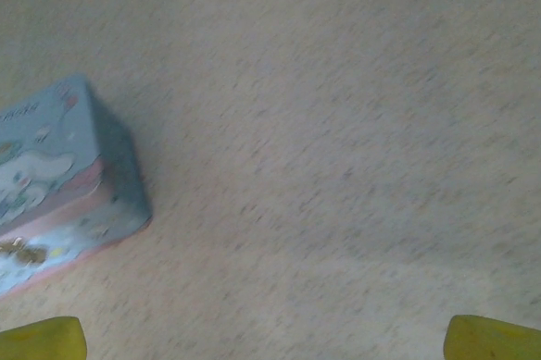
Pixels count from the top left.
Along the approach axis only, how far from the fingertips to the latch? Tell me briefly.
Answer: 5.9 inches from the fingertips.
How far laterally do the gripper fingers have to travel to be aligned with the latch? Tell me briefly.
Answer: About 7.0 inches left.
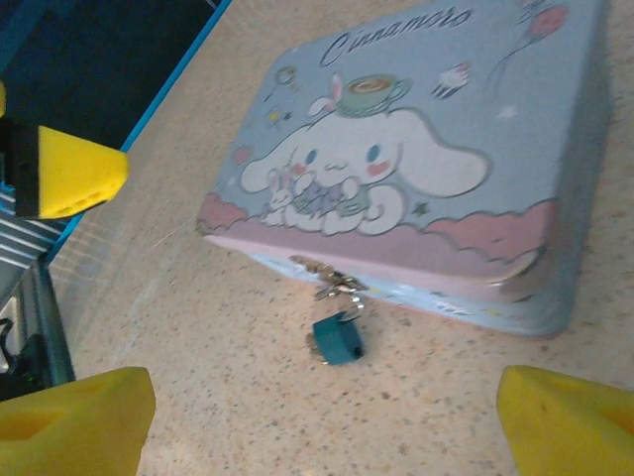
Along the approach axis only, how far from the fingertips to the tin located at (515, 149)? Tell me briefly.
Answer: 2.0 inches from the fingertips.
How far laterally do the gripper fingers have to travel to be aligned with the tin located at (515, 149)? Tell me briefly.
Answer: About 2.3 inches right.
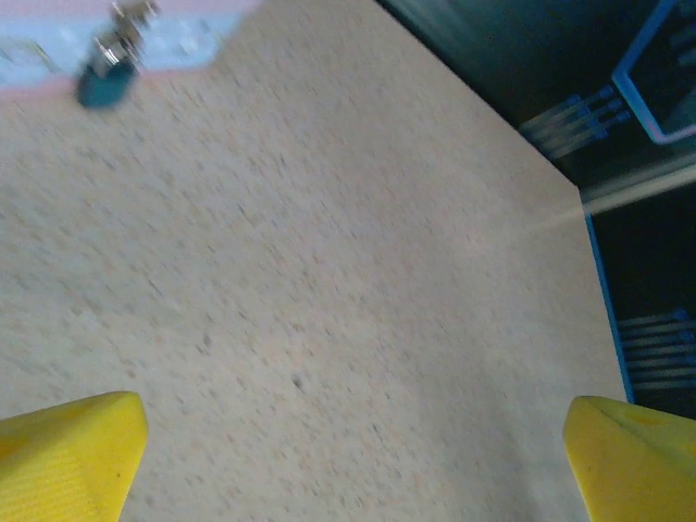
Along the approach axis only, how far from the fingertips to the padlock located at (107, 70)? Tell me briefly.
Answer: 6.1 inches from the fingertips.
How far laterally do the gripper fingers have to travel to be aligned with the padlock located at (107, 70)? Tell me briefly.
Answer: About 4.8 inches left.
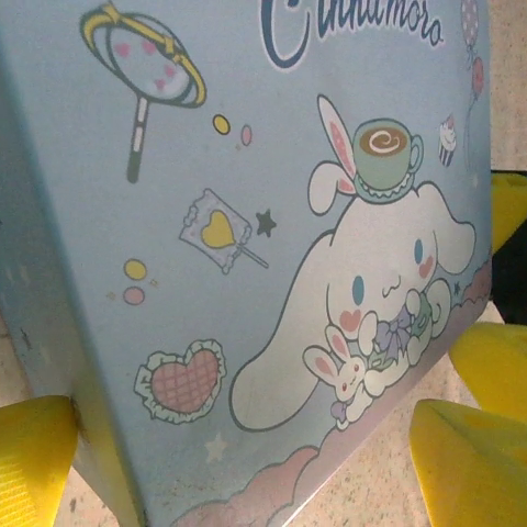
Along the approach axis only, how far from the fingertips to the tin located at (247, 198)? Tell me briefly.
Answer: 0.5 inches from the fingertips.
